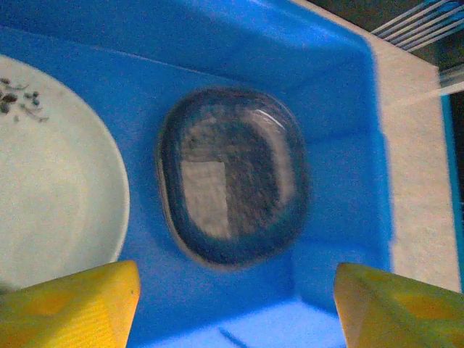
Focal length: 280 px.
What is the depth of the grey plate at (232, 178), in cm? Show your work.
Real size ≈ 14.3 cm
Edges: (226, 87), (239, 267)
Size in the image = sqrt((239 - 226)^2 + (267 - 87)^2) = 180 px
Distance from the camera = focal length * real size / size in the image = 280 * 14.3 / 180 = 22.2 cm
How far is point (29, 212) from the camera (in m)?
0.16
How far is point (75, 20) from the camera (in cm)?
16.5
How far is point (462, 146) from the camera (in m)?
0.57
